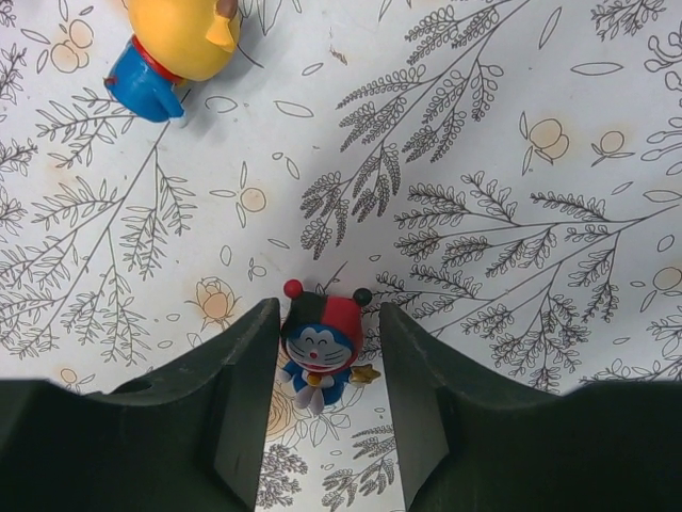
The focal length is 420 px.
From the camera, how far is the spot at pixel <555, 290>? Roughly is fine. About 15 cm.
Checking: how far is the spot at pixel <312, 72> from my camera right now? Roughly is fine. About 13 cm.
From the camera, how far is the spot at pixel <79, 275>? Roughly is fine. About 17 cm.
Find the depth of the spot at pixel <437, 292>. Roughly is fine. About 16 cm.
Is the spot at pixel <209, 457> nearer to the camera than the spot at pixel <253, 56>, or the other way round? The spot at pixel <209, 457>.
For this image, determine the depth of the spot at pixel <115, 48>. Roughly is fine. About 13 cm.
